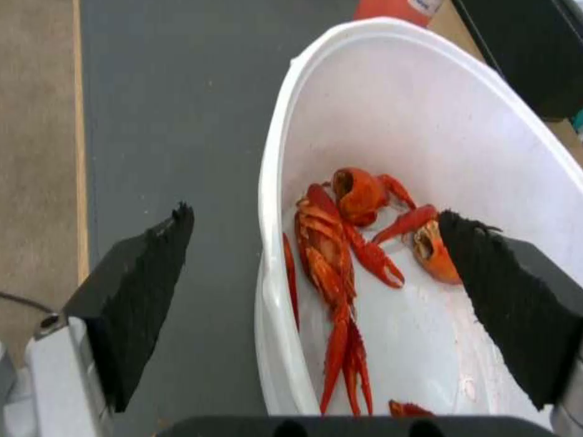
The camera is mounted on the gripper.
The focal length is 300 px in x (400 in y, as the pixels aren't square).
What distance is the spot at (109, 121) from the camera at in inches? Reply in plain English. It's 7.3 in away.
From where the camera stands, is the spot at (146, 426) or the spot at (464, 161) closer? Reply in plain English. Looks like the spot at (146, 426).
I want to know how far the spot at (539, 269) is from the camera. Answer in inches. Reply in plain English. Approximately 3.2 in.
